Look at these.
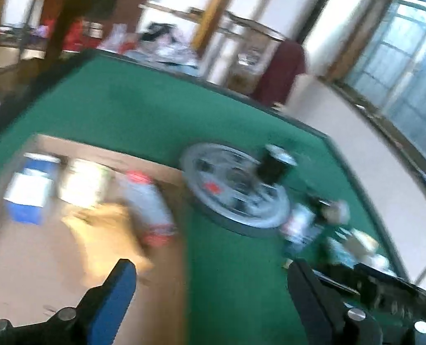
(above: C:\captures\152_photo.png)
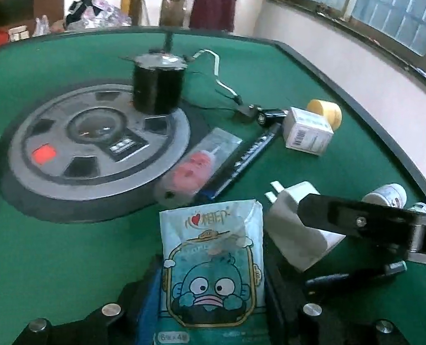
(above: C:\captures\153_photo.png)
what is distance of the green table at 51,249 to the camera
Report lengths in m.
0.138 m

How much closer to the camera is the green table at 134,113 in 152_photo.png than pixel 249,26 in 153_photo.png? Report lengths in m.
1.308 m

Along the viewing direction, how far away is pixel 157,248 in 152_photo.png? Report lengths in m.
0.251 m

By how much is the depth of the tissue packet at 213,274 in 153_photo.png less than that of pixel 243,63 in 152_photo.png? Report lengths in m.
1.179 m

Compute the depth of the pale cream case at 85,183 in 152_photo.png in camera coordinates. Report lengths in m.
0.254 m

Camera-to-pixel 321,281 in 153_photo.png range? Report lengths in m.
0.150 m

